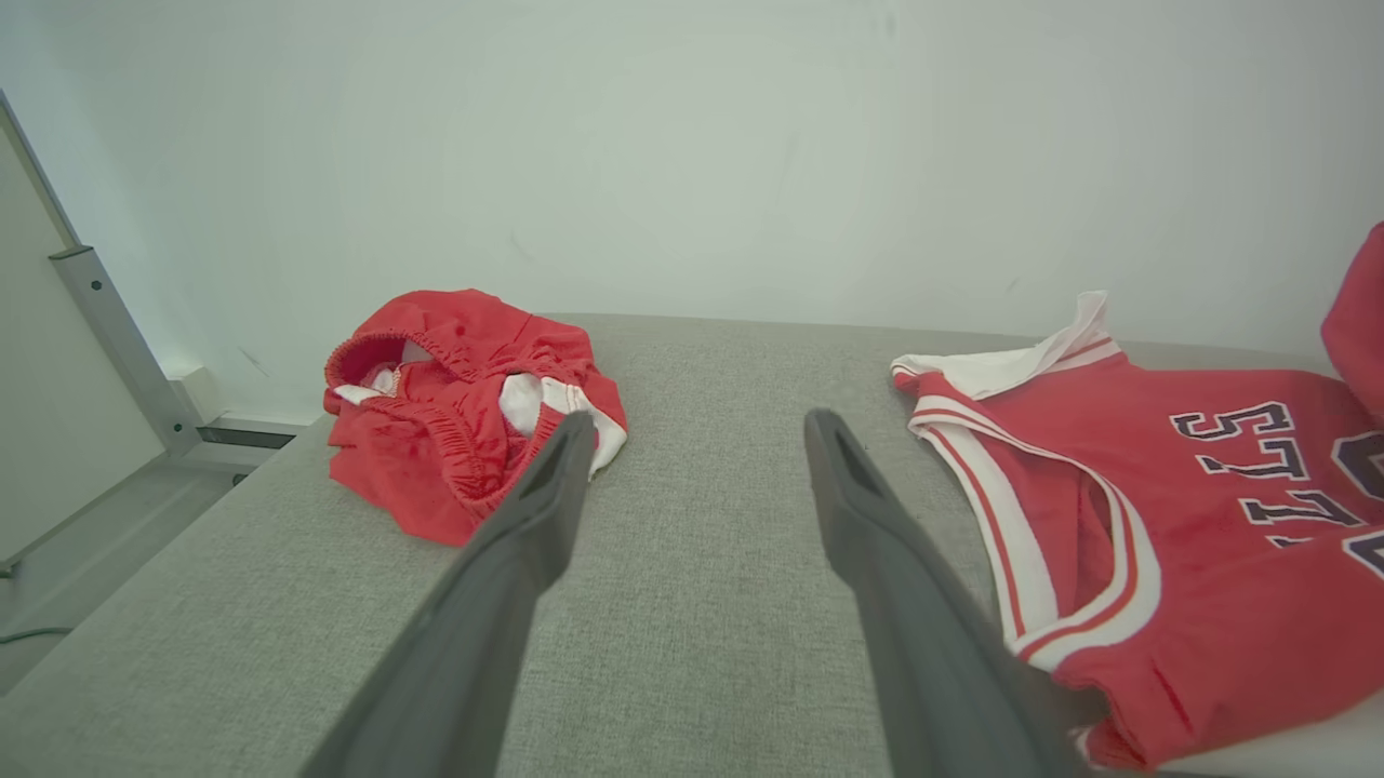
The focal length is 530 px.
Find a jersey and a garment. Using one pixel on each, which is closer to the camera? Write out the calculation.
Jersey: pixel (1174, 487), depth ≈ 24.2 cm
Garment: pixel (458, 374), depth ≈ 31.1 cm
Compare the depths: 24.2 < 31.1
Closer: jersey
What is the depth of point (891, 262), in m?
0.591
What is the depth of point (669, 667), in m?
0.198
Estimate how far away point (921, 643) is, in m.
0.067
